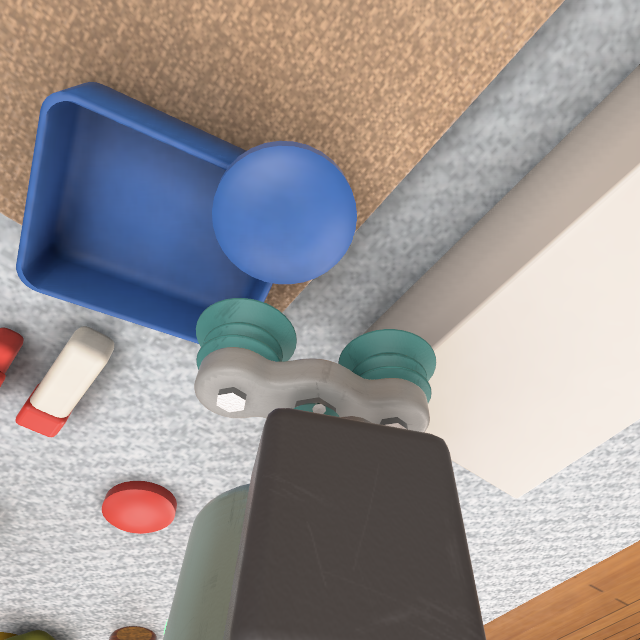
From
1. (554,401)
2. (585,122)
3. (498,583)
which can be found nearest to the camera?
(585,122)

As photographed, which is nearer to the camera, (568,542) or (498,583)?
(568,542)

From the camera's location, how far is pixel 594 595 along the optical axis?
95.21 inches

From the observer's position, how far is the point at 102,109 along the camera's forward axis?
16.1 centimetres

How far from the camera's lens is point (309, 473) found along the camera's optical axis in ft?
0.221

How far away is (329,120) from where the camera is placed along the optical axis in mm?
201

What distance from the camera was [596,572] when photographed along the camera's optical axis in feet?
7.512

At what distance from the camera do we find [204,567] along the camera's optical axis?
0.277 feet

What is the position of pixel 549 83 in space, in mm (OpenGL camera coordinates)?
(112, 115, -226)

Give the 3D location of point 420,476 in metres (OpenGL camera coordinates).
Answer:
(0.016, -0.024, -0.071)

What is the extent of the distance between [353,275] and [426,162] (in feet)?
0.243

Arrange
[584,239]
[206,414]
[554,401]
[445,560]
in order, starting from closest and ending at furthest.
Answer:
1. [445,560]
2. [584,239]
3. [554,401]
4. [206,414]

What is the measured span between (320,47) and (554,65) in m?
0.118

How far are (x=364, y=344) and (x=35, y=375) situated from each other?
24.9 cm

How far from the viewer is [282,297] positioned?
24.8 centimetres

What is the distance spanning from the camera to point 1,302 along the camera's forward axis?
0.880 ft

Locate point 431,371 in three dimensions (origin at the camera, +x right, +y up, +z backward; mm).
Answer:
(38, -17, -156)

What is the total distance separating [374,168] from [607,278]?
12.1 cm

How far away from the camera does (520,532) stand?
43.6 centimetres

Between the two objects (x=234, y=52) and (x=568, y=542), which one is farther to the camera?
(x=568, y=542)

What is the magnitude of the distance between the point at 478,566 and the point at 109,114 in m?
0.497

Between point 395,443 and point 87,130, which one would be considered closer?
point 395,443
